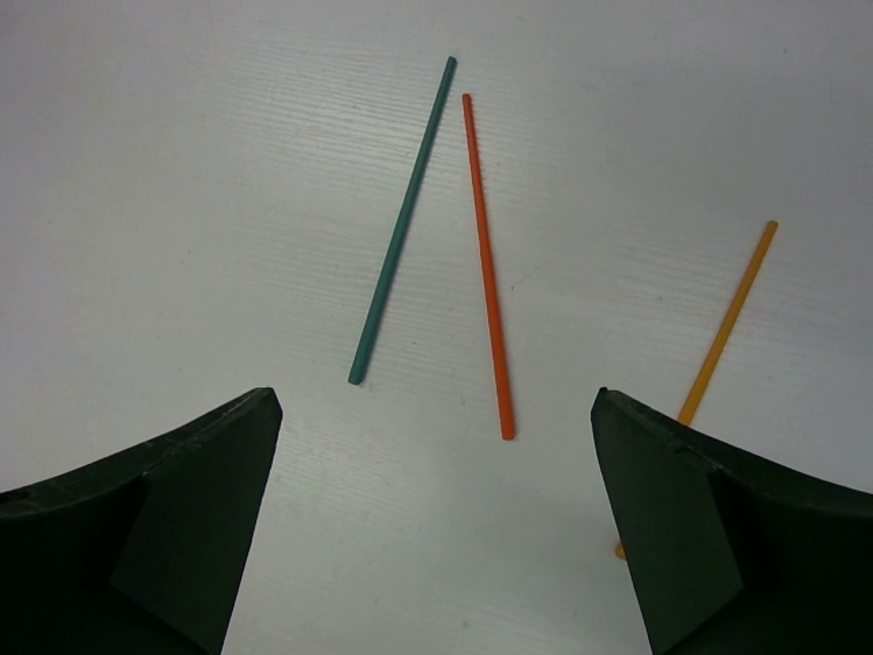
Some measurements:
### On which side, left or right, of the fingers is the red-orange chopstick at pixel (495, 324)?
From what I can see, right.

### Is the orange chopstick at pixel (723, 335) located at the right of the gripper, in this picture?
yes

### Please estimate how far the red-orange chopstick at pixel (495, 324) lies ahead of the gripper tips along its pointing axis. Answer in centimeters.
It's 10.9 centimeters.

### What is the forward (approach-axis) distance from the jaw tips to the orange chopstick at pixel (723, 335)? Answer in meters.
0.090 meters.

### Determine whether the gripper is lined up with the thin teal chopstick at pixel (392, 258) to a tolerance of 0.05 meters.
no

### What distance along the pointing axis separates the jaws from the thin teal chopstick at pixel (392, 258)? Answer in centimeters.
It's 14.3 centimeters.

